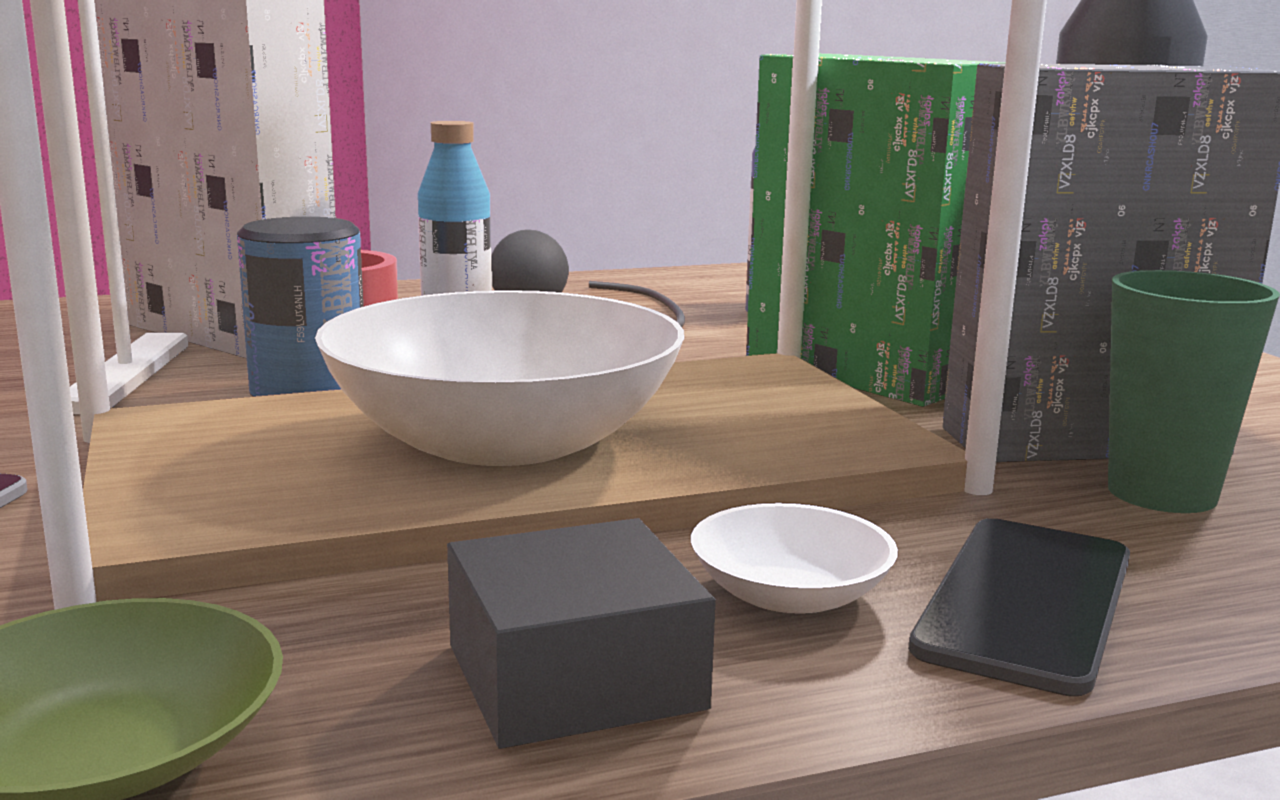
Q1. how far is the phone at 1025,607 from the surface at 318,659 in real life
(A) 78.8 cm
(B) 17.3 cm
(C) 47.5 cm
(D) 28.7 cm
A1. (D)

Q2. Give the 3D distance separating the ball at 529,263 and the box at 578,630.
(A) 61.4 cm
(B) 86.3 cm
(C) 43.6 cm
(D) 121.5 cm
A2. (A)

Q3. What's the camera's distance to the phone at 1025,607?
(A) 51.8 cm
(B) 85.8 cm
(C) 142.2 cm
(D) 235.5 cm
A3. (A)

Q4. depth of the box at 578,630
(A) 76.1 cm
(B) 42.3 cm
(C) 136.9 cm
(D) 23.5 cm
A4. (B)

